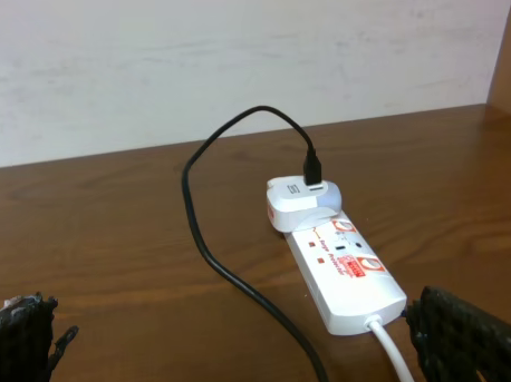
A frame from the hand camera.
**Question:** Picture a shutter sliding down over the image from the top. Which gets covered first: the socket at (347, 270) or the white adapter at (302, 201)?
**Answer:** the white adapter

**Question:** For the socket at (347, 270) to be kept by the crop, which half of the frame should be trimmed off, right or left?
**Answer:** left

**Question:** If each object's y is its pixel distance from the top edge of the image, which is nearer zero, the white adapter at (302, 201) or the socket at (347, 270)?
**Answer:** the white adapter

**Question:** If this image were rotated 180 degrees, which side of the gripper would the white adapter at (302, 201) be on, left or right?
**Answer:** left

